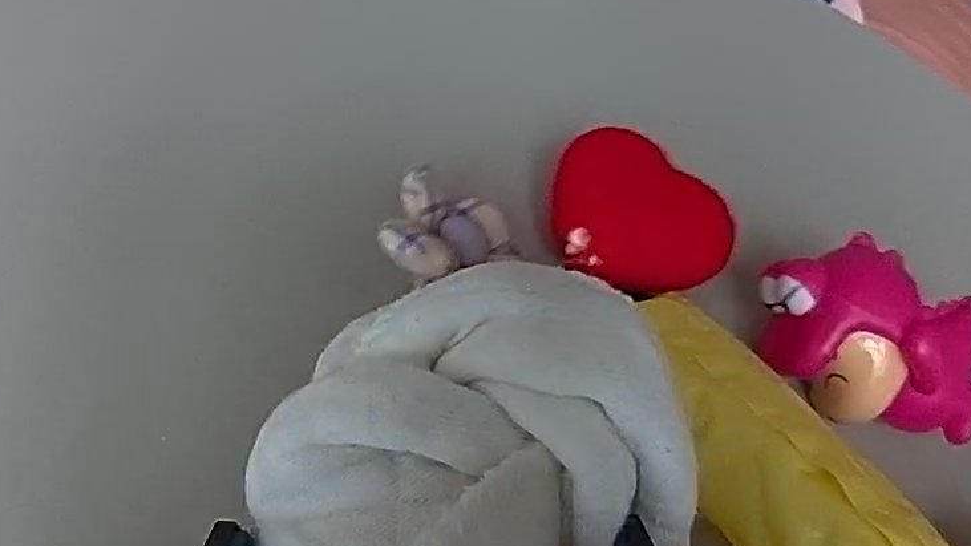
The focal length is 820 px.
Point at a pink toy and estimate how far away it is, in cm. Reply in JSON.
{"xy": [880, 339], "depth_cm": 16.2}
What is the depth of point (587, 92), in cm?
24.6
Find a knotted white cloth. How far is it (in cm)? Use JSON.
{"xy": [468, 472], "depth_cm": 10.5}
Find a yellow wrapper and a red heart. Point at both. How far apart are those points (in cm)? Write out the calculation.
Yellow wrapper: pixel (826, 512), depth ~ 13.0 cm
Red heart: pixel (640, 213), depth ~ 18.3 cm
Gap across the image ~ 6.4 cm
Depth gap = 18.3 - 13.0 = 5.3 cm
Distance = sqrt(gap across the image**2 + depth gap**2) = sqrt(6.4**2 + 5.3**2) = 8.3 cm
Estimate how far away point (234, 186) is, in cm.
18.9
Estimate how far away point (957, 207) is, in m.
0.270
